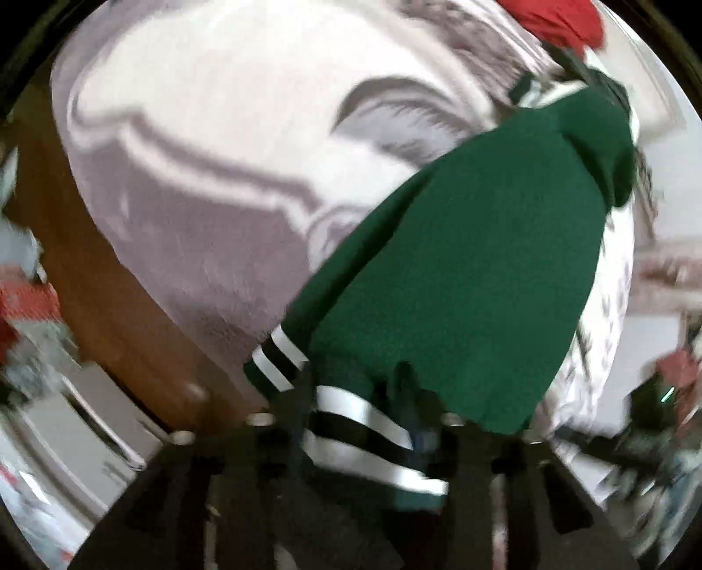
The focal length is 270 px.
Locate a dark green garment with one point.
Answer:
(474, 280)

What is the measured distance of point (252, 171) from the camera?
0.175m

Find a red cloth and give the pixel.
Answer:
(556, 22)

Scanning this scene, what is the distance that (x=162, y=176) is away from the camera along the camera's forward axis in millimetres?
165

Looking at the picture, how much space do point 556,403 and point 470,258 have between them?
297 millimetres

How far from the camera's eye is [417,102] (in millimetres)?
190

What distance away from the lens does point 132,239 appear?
0.187 m

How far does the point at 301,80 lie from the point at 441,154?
136 millimetres

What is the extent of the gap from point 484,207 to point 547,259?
0.088 meters

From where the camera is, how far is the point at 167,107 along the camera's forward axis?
0.472ft

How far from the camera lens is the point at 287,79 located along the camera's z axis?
160mm

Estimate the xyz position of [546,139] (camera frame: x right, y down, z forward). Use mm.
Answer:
(189, -153, 173)

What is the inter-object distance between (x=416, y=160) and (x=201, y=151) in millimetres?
175

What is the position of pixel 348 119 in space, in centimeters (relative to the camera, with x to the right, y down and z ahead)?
(-0.2, -14.0, 17.8)

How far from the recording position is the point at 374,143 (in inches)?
7.31

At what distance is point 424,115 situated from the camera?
0.631 feet
